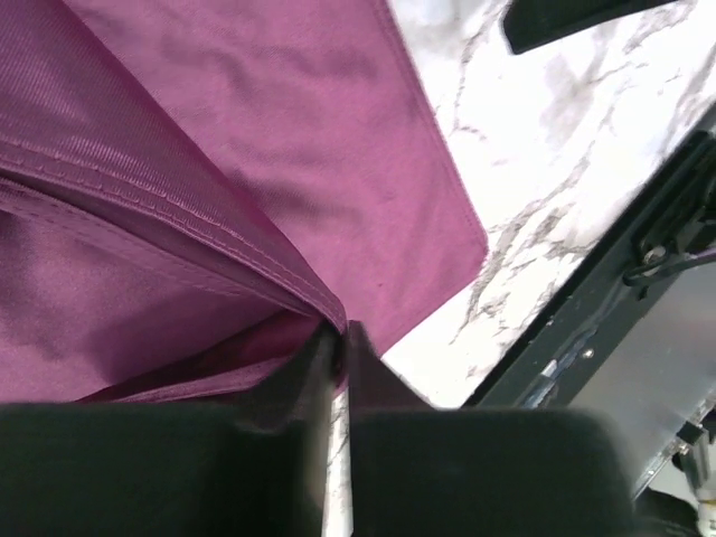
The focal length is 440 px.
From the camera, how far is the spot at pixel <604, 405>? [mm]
Roughly 470 mm from the viewpoint.

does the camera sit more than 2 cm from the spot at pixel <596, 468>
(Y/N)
Y

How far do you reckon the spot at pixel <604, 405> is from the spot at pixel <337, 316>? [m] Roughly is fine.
It's about 0.45 m.

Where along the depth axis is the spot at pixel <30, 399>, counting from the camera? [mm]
The spot at pixel <30, 399> sits about 161 mm away.

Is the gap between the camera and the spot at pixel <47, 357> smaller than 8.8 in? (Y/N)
Y

